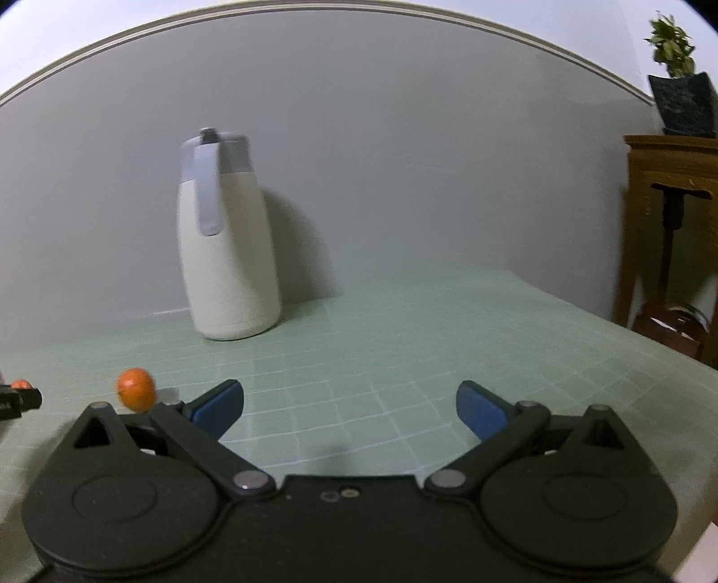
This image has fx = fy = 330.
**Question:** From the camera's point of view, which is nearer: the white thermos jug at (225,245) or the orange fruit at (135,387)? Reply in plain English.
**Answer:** The orange fruit is closest.

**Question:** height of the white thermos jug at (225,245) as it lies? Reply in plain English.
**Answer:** Its top is 25.1 cm up.

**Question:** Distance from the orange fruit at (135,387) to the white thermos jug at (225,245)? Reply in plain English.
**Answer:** About 19.7 cm apart.

